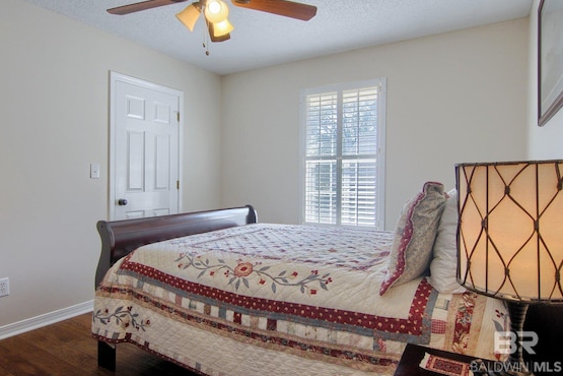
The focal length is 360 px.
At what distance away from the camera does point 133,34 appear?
11.0 feet

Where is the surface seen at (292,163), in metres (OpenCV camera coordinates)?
(0.13, -0.29, 4.22)

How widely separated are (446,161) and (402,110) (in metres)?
0.64

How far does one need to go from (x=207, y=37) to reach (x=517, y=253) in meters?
3.32

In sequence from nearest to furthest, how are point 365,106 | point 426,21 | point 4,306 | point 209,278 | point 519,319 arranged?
point 519,319, point 209,278, point 4,306, point 426,21, point 365,106

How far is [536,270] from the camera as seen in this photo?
29.7 inches

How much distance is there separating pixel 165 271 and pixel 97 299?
50cm

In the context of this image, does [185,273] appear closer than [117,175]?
Yes

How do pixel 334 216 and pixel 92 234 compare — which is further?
pixel 334 216

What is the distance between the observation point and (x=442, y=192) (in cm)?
146

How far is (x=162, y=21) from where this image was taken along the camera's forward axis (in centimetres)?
309

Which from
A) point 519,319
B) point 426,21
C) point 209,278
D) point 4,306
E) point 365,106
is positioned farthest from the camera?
point 365,106

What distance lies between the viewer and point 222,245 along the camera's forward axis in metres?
2.11

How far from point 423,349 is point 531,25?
9.64 ft

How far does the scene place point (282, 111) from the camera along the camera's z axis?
428 cm

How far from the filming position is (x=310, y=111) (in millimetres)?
4086

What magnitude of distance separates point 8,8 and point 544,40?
3550mm

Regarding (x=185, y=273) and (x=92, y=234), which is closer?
(x=185, y=273)

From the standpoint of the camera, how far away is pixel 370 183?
12.3 ft

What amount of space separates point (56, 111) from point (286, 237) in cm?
217

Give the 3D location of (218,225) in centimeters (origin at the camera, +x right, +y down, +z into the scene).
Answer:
(-51, 30, 291)

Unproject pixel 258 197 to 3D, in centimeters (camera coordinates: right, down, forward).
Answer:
(-29, 12, 448)

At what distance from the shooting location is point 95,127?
3.23 metres
